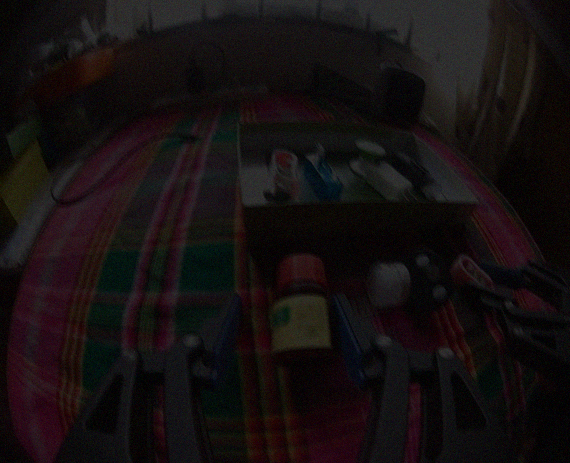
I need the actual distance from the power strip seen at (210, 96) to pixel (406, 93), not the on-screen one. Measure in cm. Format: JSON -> {"answer_cm": 40.3}
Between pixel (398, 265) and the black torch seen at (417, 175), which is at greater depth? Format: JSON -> {"answer": "black torch seen at (417, 175)"}
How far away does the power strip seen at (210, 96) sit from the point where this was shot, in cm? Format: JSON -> {"answer_cm": 36.3}
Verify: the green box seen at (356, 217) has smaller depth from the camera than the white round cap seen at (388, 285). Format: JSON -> {"answer": false}
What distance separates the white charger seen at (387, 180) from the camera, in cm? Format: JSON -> {"answer_cm": 18.7}
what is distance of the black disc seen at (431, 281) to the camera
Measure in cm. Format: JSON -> {"answer_cm": 12.3}
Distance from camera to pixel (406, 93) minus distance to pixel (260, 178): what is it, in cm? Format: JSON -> {"answer_cm": 11.7}
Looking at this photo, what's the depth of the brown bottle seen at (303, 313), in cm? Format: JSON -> {"answer_cm": 9.8}
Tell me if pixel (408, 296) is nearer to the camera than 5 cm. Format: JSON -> {"answer": false}
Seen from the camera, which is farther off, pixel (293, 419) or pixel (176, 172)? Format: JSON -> {"answer": "pixel (176, 172)"}
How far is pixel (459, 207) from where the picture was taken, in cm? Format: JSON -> {"answer_cm": 16.3}
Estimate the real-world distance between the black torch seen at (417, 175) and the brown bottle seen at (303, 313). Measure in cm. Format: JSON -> {"answer_cm": 20.9}
